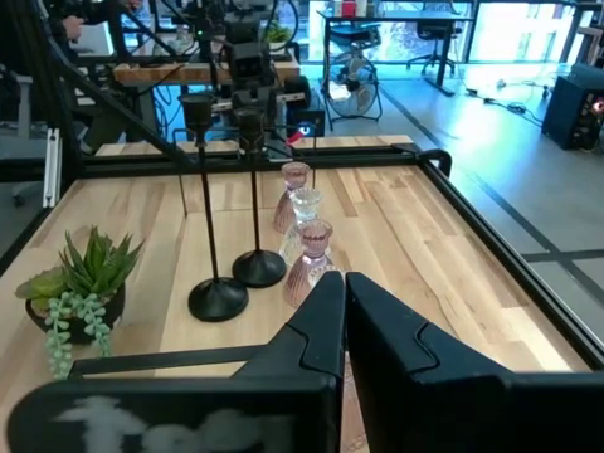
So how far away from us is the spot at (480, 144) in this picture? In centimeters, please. I'd say 328.9 centimeters.
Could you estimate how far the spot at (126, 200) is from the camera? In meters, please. Roughly 0.765 meters.
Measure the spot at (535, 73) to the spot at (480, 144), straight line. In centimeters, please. It comes to 198.7 centimeters.
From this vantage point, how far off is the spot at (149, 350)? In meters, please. Looks like 0.474 meters.
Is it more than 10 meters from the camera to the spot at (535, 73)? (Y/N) N
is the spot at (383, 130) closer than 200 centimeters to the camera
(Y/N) N
